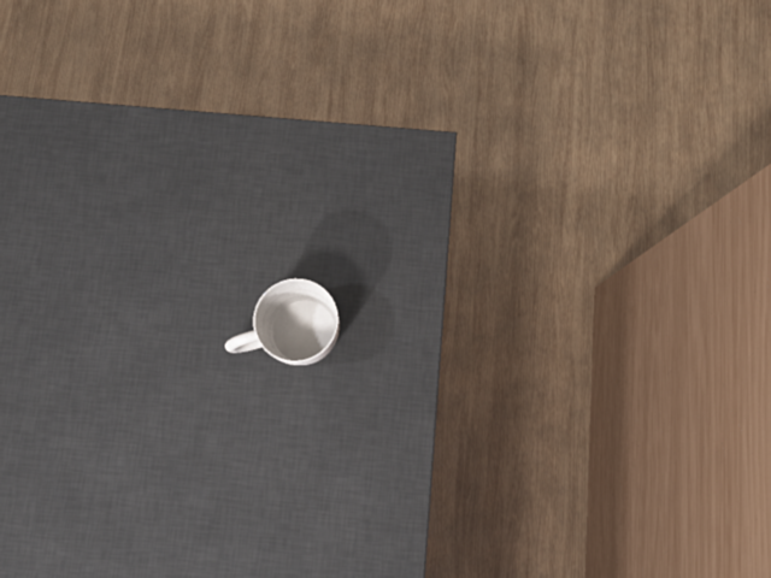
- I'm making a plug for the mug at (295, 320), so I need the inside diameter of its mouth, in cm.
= 7.5
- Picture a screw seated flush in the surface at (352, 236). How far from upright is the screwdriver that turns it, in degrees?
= 0
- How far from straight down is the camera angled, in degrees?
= 11
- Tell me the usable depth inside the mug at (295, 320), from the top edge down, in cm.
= 7.3
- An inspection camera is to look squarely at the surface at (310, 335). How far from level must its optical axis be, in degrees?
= 90
